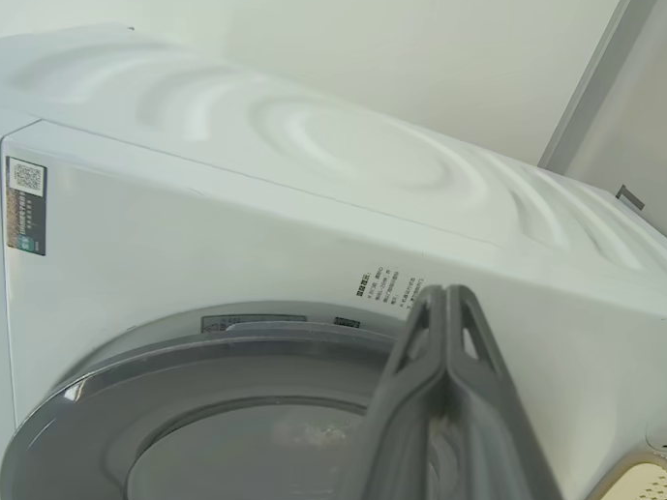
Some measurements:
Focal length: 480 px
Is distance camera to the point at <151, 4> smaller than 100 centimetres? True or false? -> true
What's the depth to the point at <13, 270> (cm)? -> 36.3
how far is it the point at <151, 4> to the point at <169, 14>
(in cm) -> 3.0
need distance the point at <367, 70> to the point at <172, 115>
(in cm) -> 49.4
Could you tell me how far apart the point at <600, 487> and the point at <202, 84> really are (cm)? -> 58.0
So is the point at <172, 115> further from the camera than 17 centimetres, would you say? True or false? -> true
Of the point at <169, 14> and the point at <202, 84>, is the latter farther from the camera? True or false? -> false
